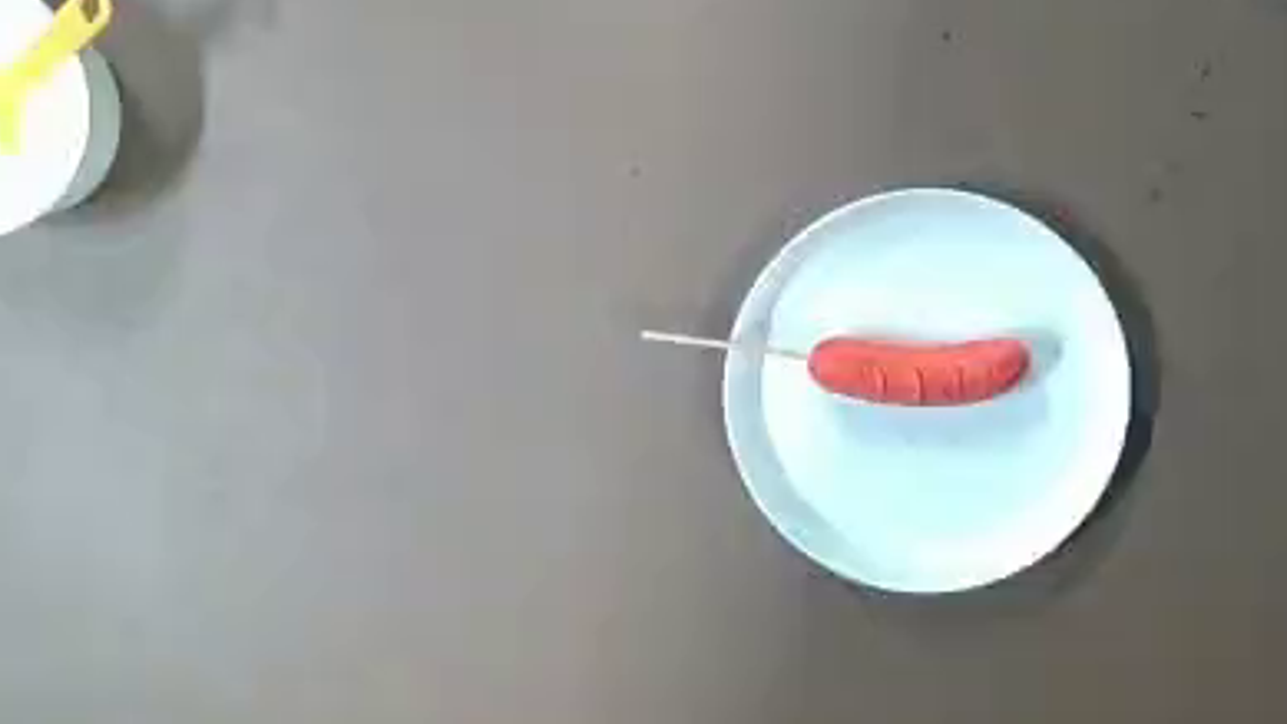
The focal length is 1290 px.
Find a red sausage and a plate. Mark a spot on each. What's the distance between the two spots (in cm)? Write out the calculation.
Red sausage: at (921, 371), depth ≈ 56.9 cm
Plate: at (928, 467), depth ≈ 59.9 cm
Gap in the image plane ≈ 4.4 cm
Depth gap = 59.9 - 56.9 = 3.0 cm
Total distance = √(gap in the image plane² + depth gap²) = √(4.4² + 3.0²) = 5.3 cm
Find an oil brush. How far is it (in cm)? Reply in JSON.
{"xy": [41, 67], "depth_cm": 55.7}
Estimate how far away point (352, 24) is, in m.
0.591
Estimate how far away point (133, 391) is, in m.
0.614
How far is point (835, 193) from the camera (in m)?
0.591
